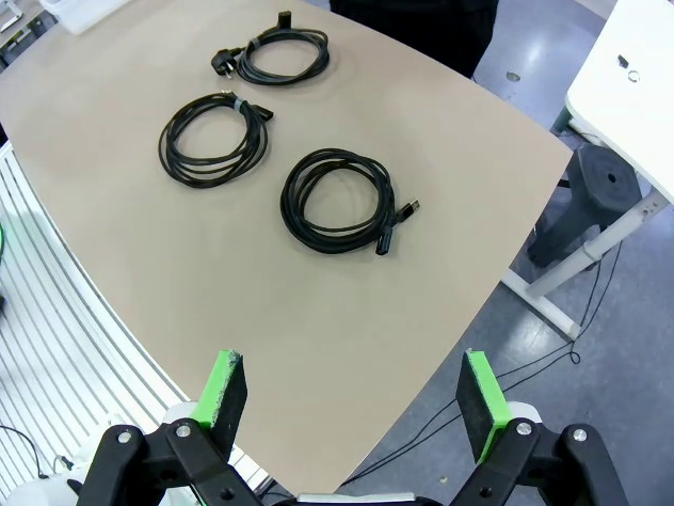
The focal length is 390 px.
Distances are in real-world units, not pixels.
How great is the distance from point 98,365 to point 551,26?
2.915 m

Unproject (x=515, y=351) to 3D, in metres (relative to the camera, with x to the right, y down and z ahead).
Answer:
(0.645, 0.353, 1.252)

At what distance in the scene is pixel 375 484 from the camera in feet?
3.617

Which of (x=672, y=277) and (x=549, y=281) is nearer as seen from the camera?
(x=549, y=281)

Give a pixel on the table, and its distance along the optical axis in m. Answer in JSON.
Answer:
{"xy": [424, 298], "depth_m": 0.418}

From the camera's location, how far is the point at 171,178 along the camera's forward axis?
0.485 m

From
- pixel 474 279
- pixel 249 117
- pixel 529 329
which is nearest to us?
pixel 474 279

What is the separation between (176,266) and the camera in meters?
0.437

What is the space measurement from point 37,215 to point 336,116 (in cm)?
66.2

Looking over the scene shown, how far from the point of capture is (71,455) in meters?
0.465

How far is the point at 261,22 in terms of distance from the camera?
2.009 feet

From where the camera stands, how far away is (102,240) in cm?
45.3

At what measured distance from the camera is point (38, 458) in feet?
1.502

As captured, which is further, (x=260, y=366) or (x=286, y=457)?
(x=260, y=366)

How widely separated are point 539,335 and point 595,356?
0.278 m

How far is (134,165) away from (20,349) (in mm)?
439

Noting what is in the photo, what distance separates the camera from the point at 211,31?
61.1 cm

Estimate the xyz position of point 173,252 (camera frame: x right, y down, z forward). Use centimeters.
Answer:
(-20.2, -0.1, 44.4)
